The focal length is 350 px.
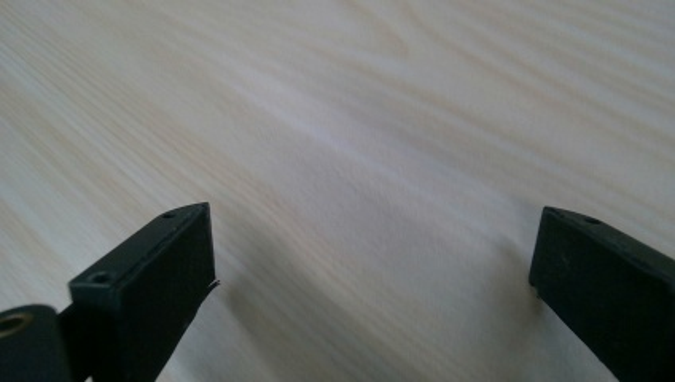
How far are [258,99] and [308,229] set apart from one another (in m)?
0.054

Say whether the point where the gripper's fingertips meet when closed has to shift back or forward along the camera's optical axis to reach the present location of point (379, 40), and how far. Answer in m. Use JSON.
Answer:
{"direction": "forward", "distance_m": 0.024}

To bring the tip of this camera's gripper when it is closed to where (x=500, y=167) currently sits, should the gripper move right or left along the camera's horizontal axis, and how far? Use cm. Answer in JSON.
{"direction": "right", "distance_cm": 4.5}

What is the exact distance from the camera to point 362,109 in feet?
0.412

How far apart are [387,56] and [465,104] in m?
0.035

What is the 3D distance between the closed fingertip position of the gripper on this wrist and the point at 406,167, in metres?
0.021

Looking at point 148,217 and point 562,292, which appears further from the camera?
point 148,217

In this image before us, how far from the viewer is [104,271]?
0.058 meters

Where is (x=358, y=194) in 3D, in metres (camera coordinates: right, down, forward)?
(0.007, 0.001, 0.114)

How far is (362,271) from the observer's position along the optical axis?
0.105 metres

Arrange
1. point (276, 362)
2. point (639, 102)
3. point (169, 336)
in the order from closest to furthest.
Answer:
point (169, 336) < point (276, 362) < point (639, 102)

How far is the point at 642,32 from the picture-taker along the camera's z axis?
13.2 cm

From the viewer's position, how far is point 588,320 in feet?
0.231

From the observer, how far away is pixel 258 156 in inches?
4.76

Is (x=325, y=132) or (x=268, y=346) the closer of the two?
(x=268, y=346)

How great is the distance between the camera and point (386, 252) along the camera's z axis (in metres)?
0.107

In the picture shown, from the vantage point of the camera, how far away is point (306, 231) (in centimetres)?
11.0

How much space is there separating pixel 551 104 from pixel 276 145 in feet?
0.325

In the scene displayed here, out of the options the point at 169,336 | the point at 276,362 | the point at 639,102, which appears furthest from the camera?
the point at 639,102

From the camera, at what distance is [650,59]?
0.127 metres

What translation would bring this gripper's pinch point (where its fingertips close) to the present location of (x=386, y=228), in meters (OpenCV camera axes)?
(0.007, 0.005, -0.003)

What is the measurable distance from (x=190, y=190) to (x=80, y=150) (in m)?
0.047

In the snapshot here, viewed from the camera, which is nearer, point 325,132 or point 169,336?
point 169,336

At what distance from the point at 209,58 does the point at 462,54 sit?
9.9 centimetres

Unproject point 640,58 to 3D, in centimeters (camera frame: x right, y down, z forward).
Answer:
(11.3, -4.9, 12.8)

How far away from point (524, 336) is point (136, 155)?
0.138 metres

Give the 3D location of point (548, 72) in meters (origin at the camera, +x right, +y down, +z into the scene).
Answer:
(0.078, -0.044, 0.127)
